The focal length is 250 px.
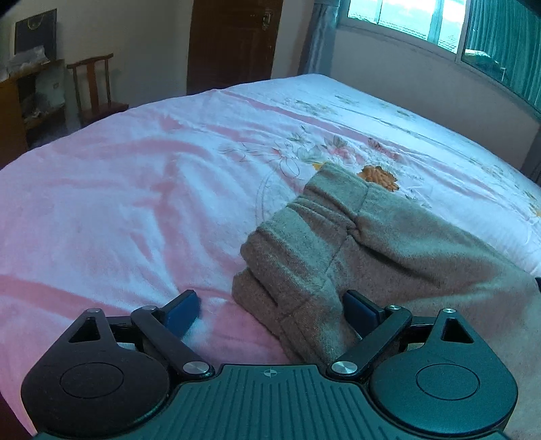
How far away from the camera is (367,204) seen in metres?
0.17

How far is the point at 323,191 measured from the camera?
0.557 feet

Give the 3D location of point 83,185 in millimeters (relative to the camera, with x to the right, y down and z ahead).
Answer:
(-185, -48, 195)

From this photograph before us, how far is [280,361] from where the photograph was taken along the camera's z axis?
0.381ft

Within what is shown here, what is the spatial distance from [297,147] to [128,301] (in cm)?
27.7

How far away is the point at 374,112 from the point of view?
66.3cm

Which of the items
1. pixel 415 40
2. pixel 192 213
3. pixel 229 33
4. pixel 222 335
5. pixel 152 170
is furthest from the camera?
pixel 229 33

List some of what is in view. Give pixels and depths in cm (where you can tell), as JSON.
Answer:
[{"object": "dark door", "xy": [233, 40], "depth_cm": 148.0}, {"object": "wooden chair", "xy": [92, 88], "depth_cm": 113.0}, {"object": "window", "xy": [439, 24]}]

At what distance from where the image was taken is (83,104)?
1.15 m

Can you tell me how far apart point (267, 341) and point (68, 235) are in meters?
0.17

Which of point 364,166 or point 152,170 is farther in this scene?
point 364,166

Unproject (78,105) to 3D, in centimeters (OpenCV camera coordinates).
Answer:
(-122.2, -82.1, 109.7)

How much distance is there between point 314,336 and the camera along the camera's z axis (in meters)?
0.11

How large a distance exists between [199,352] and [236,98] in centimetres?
49.4

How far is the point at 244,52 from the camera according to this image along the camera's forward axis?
1.51m

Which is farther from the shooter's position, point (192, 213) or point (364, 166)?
point (364, 166)

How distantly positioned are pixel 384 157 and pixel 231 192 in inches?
10.67

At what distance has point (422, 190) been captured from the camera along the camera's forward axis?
11.83 inches
